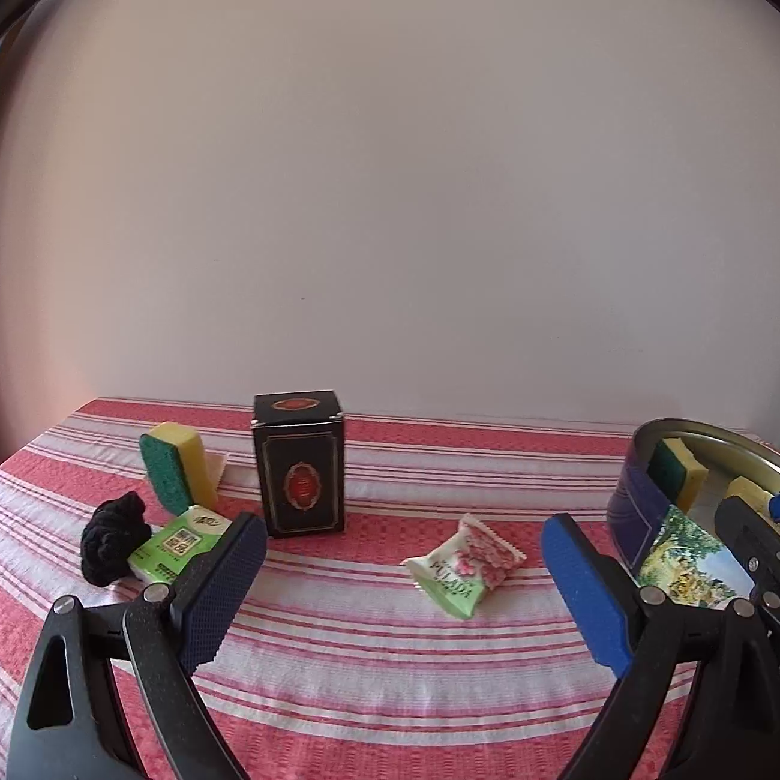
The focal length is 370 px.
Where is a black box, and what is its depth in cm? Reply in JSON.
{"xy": [299, 462], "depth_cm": 20.8}
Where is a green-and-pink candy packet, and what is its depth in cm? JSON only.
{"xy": [461, 567], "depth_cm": 19.9}
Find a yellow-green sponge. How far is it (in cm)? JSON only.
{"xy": [176, 465], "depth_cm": 20.5}
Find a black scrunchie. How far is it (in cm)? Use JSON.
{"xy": [113, 537], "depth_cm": 15.6}
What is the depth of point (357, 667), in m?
0.150
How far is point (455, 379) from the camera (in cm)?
44.2
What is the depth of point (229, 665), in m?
0.137
